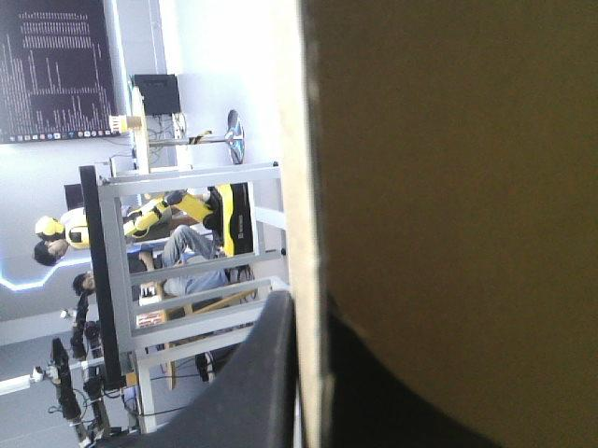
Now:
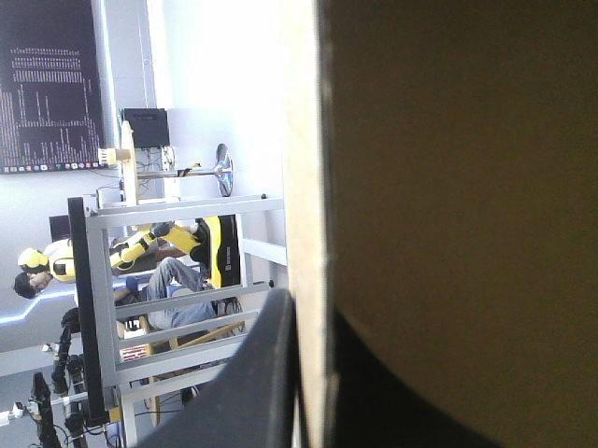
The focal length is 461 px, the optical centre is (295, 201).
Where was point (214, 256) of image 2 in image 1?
[226, 224]
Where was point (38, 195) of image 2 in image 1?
[52, 163]
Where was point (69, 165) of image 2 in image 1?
[82, 133]
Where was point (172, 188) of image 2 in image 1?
[184, 155]
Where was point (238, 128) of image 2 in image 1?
[250, 94]
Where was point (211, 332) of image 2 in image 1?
[225, 299]
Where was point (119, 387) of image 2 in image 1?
[135, 353]
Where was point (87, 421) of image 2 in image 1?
[104, 385]
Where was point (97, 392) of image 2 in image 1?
[113, 358]
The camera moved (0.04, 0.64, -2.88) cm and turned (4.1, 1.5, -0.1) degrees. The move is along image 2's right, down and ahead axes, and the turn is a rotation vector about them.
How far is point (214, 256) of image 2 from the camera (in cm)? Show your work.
Same point in image 1: (226, 224)
Lens distortion: small
Corrected for the turn = (226, 224) rotated by (-4.1, -1.5, 0.1) degrees = (213, 257)
Disparity in x = 213 - 214 = -1 px, too small to triangulate
Depth ≈ 358.5 cm
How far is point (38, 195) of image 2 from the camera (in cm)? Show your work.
Same point in image 1: (52, 163)
Lens distortion: small
Corrected for the turn = (52, 163) rotated by (-4.1, -1.5, 0.1) degrees = (37, 195)
Disparity in x = 37 - 38 = -1 px, too small to triangulate
Depth ≈ 472.3 cm
